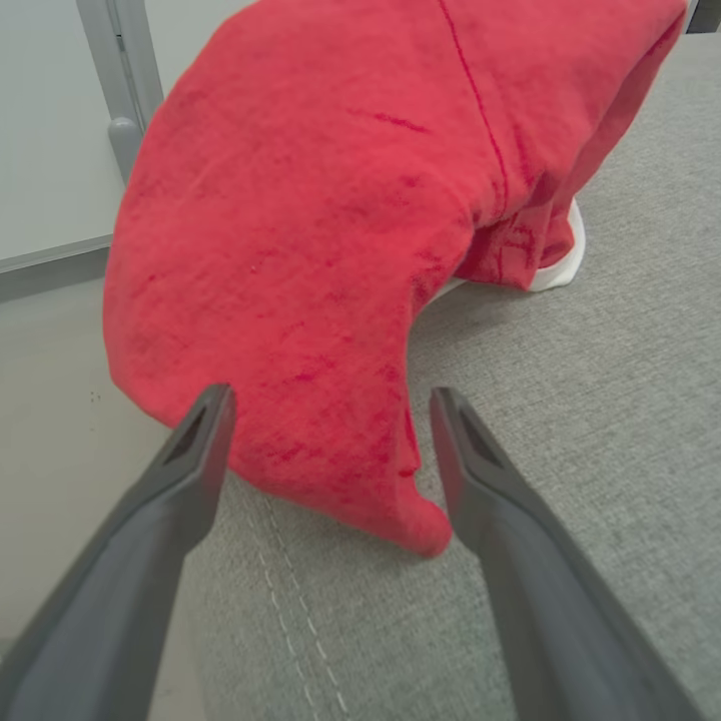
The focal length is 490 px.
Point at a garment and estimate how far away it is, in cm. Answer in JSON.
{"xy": [382, 136], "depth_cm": 11.1}
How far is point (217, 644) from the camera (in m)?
0.16
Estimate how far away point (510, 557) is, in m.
0.07
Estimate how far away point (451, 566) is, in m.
0.12
